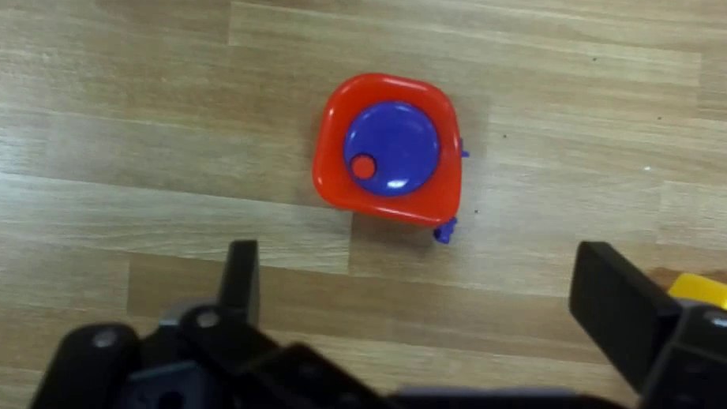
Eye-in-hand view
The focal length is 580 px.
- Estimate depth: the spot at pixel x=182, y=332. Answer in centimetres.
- ~10.9 cm
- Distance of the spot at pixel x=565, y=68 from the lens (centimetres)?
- ~24.6 cm
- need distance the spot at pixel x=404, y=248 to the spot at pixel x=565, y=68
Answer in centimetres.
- ~10.0 cm
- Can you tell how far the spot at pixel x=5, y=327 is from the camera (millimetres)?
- ~231 mm
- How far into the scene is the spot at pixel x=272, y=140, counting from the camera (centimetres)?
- ~23.5 cm
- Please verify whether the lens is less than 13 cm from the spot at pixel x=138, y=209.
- No
